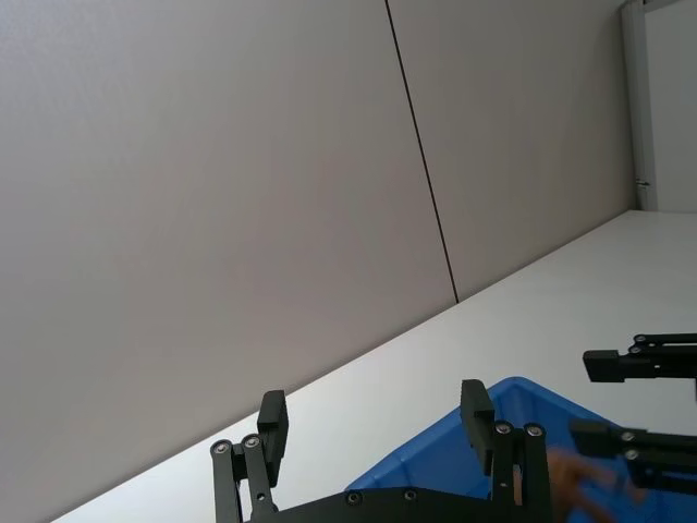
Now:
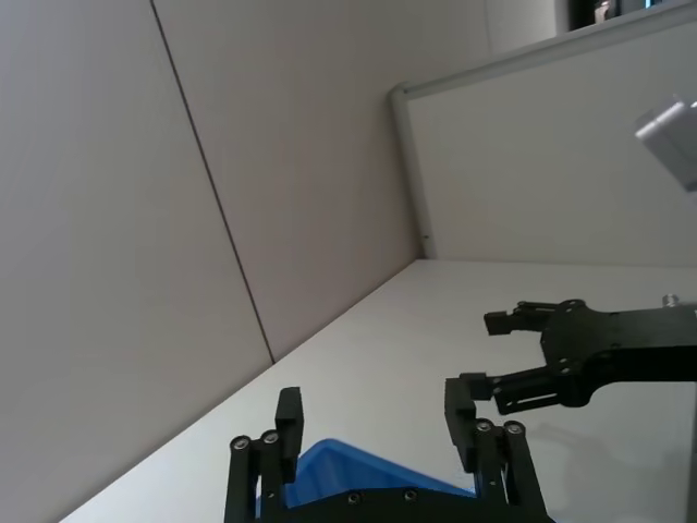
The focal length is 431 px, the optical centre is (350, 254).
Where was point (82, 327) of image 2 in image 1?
[298, 245]
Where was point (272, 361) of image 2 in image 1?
[457, 299]
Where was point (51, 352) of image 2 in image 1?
[276, 263]
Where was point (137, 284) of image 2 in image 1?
[343, 213]
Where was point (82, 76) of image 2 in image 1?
[306, 19]
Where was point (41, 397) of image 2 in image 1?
[269, 298]
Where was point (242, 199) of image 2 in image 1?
[440, 135]
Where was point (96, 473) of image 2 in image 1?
[304, 368]
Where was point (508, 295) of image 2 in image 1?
out of view
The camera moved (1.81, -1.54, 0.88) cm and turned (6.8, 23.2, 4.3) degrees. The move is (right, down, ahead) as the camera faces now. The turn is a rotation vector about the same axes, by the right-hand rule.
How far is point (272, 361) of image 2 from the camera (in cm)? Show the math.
Same point in image 1: (457, 299)
Lens distortion: small
Without the rotation = (457, 299) rotated by (-6.8, -23.2, -4.3) degrees = (285, 349)
Shift in x = 285 - 272 = 13 px
Pixels from centre = 285 - 350 = -65 px
Depth = (focal length * move right - pixels from centre * move ahead) / shift = (431 * 1.81 - (-65) * 0.88) / 13 = (780.11 - (-57.2)) / 13 = 837.31 / 13 = 64.4 cm
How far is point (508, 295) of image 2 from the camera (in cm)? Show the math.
Same point in image 1: out of view, so can't triangulate
Depth by eye: about 67.1 cm
